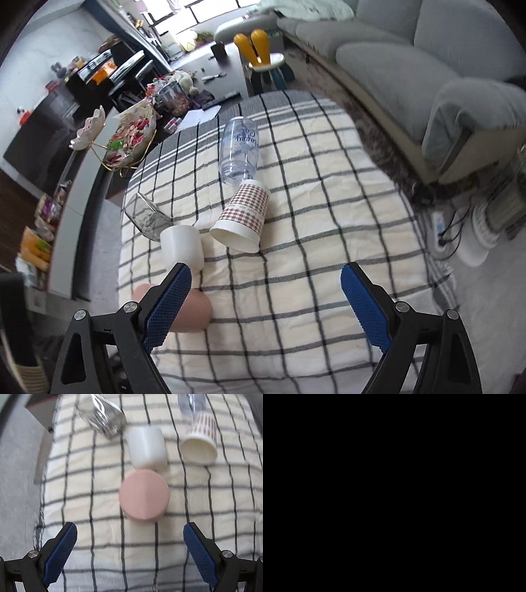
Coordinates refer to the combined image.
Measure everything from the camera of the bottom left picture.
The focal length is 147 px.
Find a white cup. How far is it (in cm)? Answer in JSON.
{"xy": [146, 448], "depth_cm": 23.4}
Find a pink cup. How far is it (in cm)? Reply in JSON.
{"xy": [144, 494], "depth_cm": 16.6}
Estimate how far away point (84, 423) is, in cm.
32.4
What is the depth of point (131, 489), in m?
0.169
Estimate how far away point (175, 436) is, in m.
0.294
